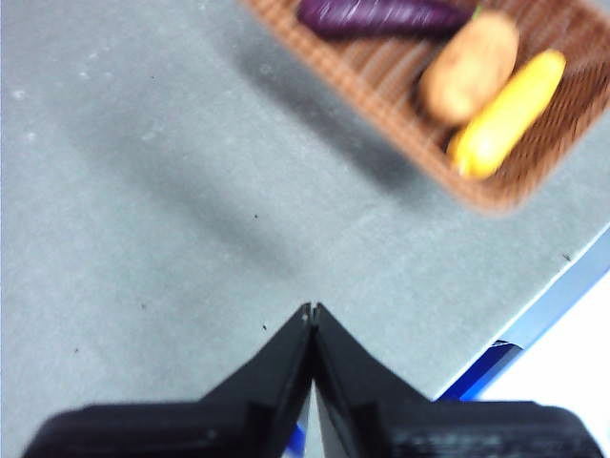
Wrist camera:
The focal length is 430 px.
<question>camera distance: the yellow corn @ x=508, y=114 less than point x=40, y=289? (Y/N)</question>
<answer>Y</answer>
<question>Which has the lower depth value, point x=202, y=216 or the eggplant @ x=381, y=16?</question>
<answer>The nearer one is the eggplant @ x=381, y=16.</answer>
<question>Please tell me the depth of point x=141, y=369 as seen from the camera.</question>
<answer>About 41.7 cm.</answer>
